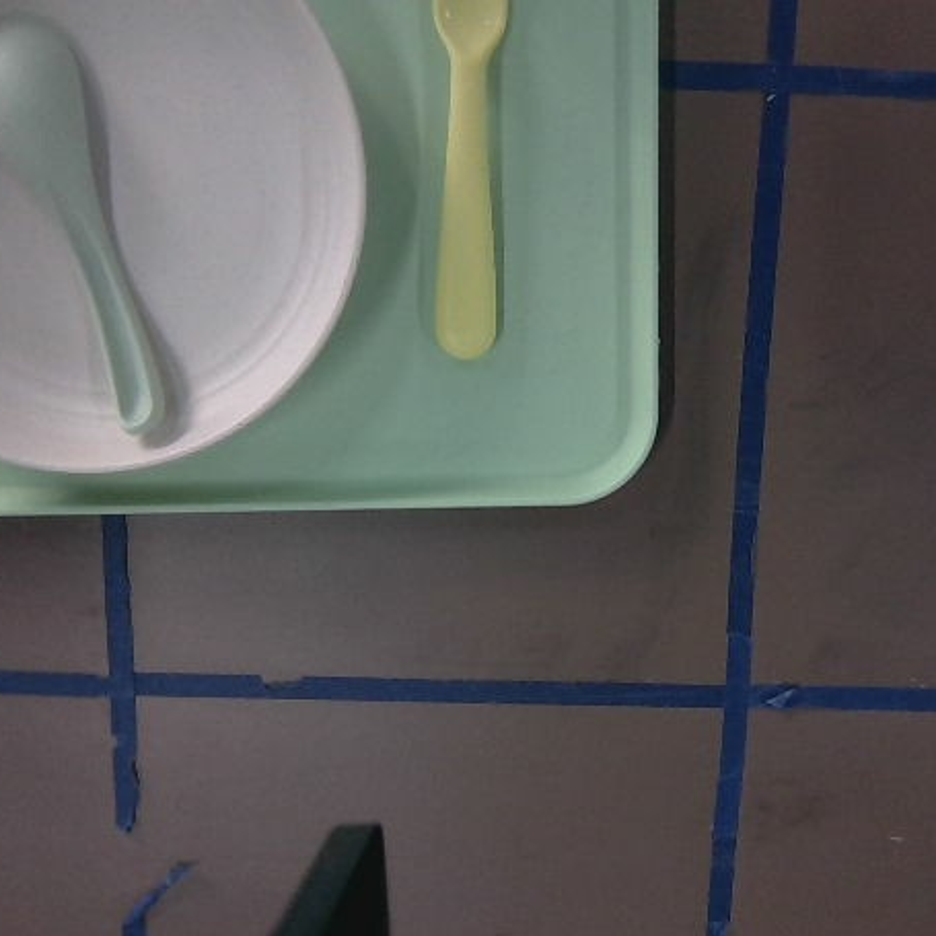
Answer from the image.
In the camera picture, the jaws need to travel toward the spoon at 25,66 by going up.
In the camera picture, the jaws need to travel toward the plate at 227,134 by going up.
The distance from the camera to the plate at 227,134 is 0.335 m.
Relative to the end effector, the plate at 227,134 falls on the left.
Aligning the TCP with the spoon at 25,66 requires a shift to the left.
